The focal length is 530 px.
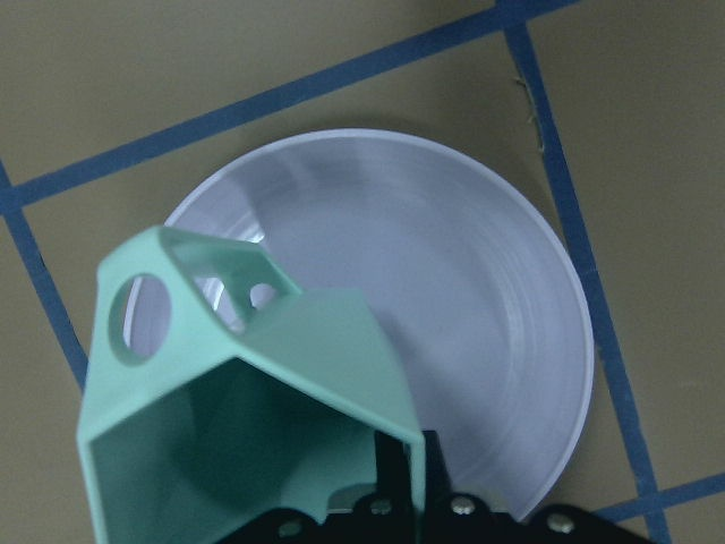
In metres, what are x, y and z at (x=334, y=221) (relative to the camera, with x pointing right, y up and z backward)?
(-0.014, 0.024, -0.235)

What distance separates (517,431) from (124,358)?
177 millimetres

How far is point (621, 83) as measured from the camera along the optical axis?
22.5cm

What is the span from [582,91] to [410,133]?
7.6cm

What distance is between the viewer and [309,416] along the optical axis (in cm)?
22.0

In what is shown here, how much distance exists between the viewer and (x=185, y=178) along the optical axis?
238 millimetres

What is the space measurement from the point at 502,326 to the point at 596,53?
0.12 m

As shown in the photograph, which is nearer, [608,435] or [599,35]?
[599,35]

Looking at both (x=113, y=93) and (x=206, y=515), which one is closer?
(x=206, y=515)

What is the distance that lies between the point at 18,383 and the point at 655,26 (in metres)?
0.33

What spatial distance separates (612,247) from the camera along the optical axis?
0.775ft

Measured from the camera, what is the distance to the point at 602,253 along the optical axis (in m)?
0.24

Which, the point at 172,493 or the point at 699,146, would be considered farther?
the point at 699,146

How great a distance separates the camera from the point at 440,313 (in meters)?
0.24

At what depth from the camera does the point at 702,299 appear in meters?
0.24

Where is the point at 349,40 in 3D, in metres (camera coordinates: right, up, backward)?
(-0.007, 0.101, -0.226)

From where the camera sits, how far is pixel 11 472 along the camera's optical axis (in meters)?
0.27

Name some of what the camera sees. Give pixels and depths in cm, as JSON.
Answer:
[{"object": "plate", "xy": [454, 273], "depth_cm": 23.6}, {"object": "cup", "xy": [250, 398], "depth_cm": 21.1}]
